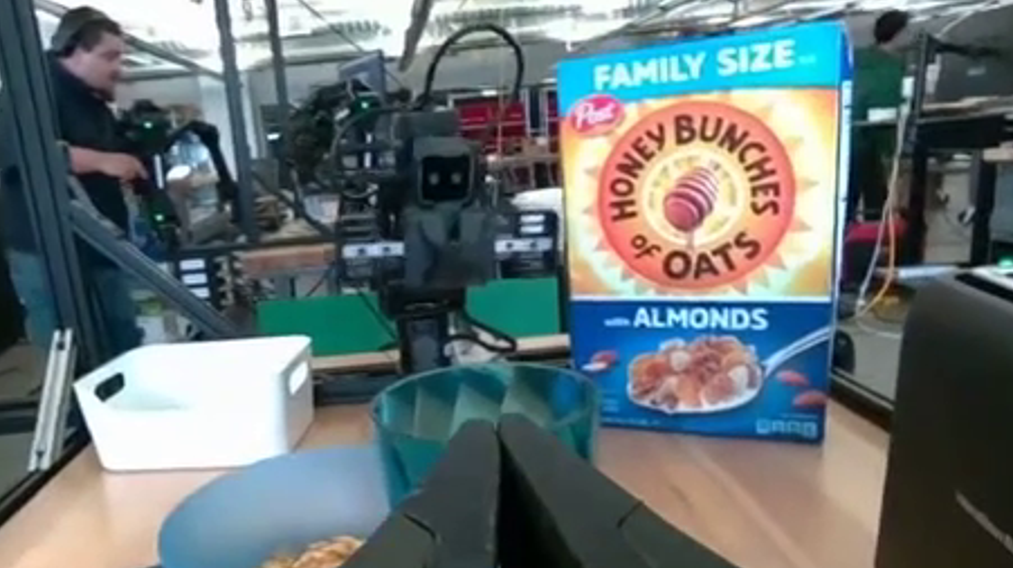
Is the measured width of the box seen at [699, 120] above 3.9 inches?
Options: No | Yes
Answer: Yes
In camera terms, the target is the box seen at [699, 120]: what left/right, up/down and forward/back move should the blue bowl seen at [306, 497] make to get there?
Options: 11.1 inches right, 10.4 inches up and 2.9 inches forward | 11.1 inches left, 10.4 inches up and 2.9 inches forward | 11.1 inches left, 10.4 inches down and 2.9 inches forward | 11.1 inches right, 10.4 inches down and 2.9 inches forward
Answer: 11.1 inches right, 10.4 inches up and 2.9 inches forward
